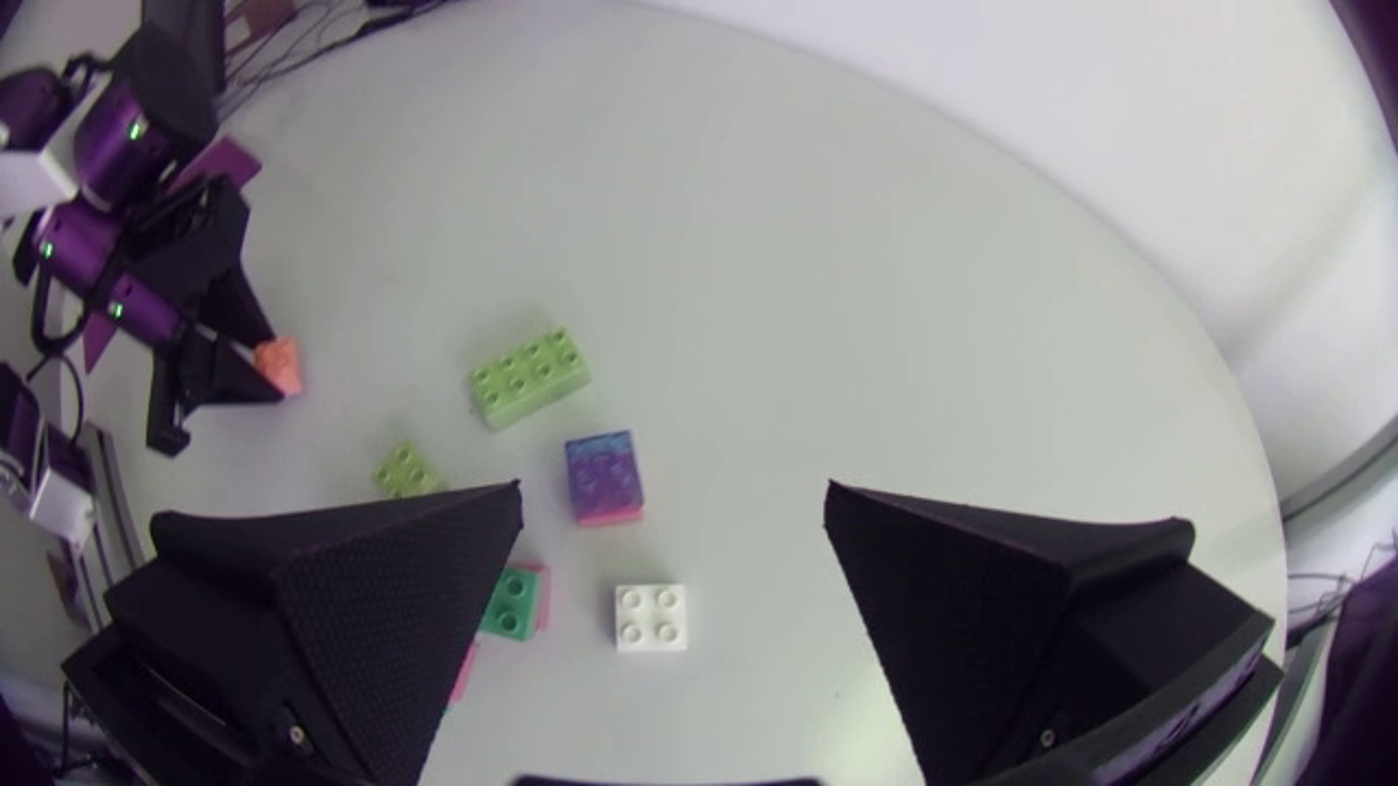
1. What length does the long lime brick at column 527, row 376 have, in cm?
around 6.4 cm
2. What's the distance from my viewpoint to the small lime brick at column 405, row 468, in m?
around 0.229 m
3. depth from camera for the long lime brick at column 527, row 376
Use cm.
around 26.1 cm
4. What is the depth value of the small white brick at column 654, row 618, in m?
around 0.203 m
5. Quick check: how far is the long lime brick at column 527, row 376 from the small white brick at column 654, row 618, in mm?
around 142 mm
